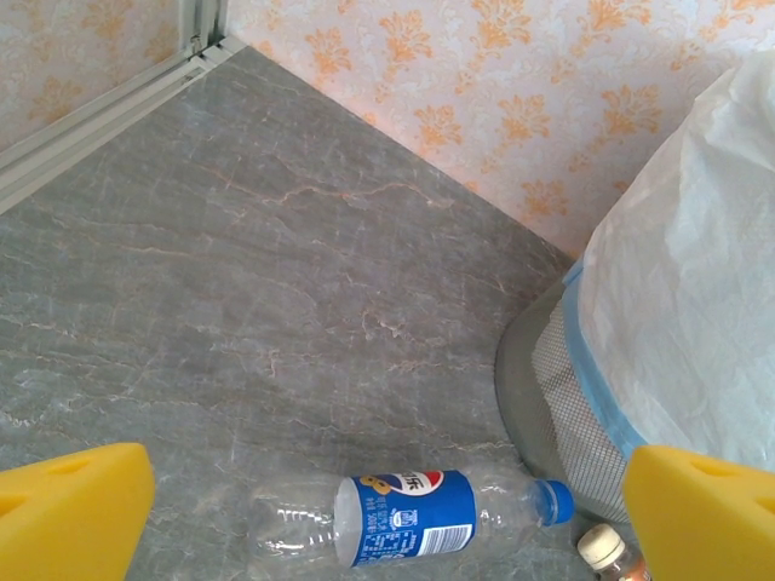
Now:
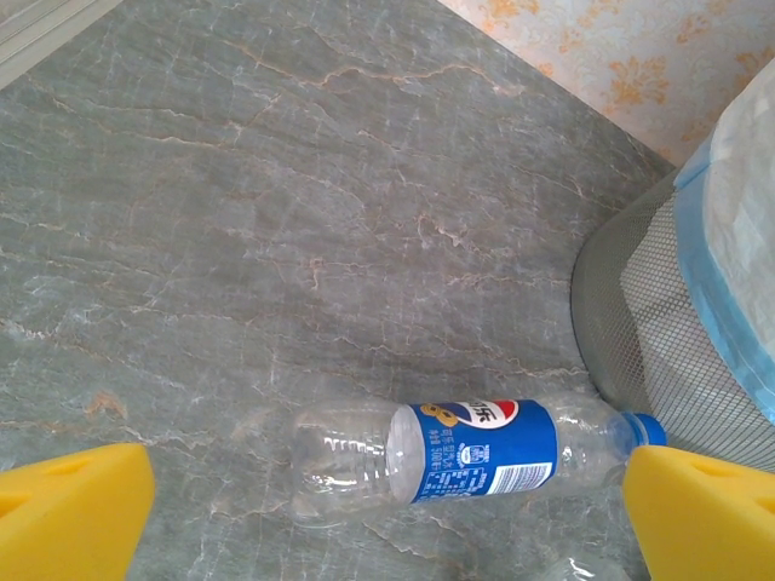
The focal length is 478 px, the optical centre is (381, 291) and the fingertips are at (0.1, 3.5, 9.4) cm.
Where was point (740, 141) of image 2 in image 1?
[599, 253]
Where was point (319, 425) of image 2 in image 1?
[272, 497]
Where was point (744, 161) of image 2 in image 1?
[598, 268]
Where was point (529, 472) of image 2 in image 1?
[453, 533]
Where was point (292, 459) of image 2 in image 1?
[248, 529]
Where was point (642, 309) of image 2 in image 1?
[547, 382]
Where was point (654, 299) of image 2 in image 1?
[554, 374]
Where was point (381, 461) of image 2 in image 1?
[325, 528]
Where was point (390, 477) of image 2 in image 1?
[333, 542]
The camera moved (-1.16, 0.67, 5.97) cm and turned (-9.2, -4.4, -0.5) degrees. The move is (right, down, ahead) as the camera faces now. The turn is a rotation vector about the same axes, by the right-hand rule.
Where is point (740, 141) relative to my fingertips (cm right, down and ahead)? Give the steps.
Match in image 1: (599, 253)
Lens distortion: small
With the camera's turn undone = (599, 253) rotated by (9.2, 4.4, 0.5) degrees = (652, 173)
Shift in x = 652 - 740 = -88 px
Pixels from centre = 652 - 381 = 271 px
Depth = (focal length · move right - pixels from centre · move ahead) / shift = (478 · (-1.16) - 271 · 5.97) / (-88) = (-554.48 - 1617.87) / (-88) = -2172.35 / (-88) = 24.7 cm
Right of the camera ≈ 18.8 cm
Down from the camera ≈ -7.9 cm
From the fingertips = (right, down, depth) - fingertips = (18.8, -7.9, 24.7) - (0.1, 3.5, 9.4) = (18.7, -11.4, 15.3) cm
If I closed now, would that point be between the fingertips? no
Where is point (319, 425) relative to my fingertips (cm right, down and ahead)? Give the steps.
Match in image 1: (272, 497)
Lens distortion: small, but the shift is too small to rely on once the turn is undone
Estimated depth ≈ 26.5 cm
Right of the camera = (x - centre x) · depth / focal length = (319 - 381) · 26.5 / 478 = -3.4 cm
Down from the camera = (y - centre y) · depth / focal length = (425 - 291) · 26.5 / 478 = 7.4 cm
From the fingertips = (right, down, depth) - fingertips = (-3.4, 7.4, 26.5) - (0.1, 3.5, 9.4) = (-3.5, 3.9, 17.1) cm
If I closed now, would that point be between the fingertips? no
